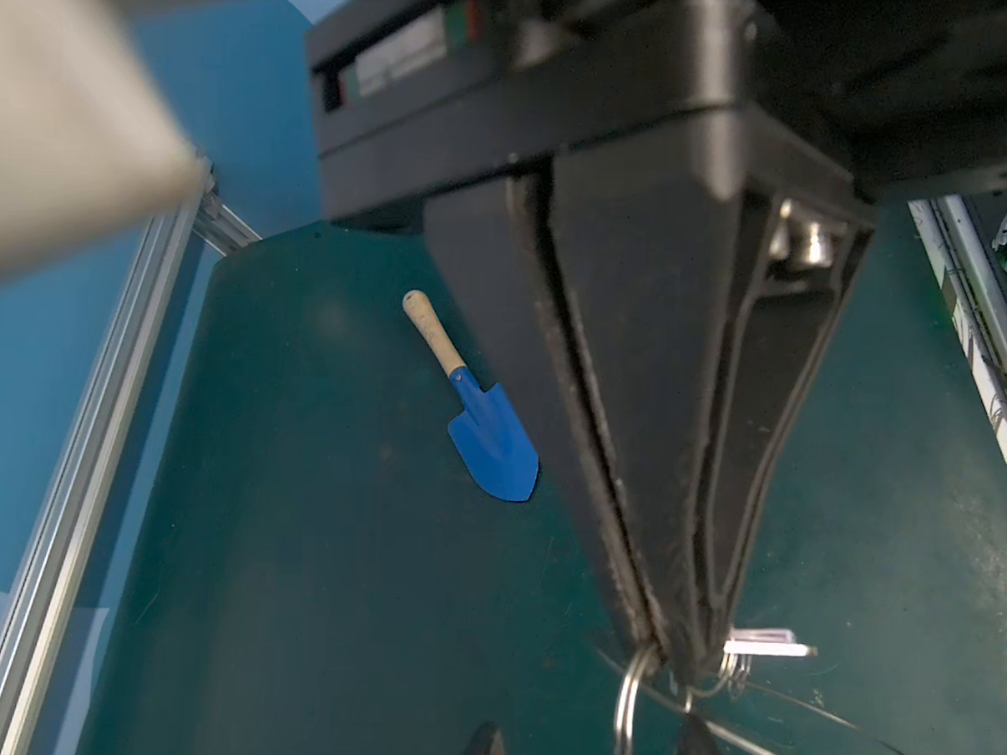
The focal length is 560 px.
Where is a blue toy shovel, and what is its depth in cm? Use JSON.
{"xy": [488, 433], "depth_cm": 43.3}
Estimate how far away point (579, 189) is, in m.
0.066
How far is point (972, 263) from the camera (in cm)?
37.4
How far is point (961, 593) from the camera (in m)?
0.308
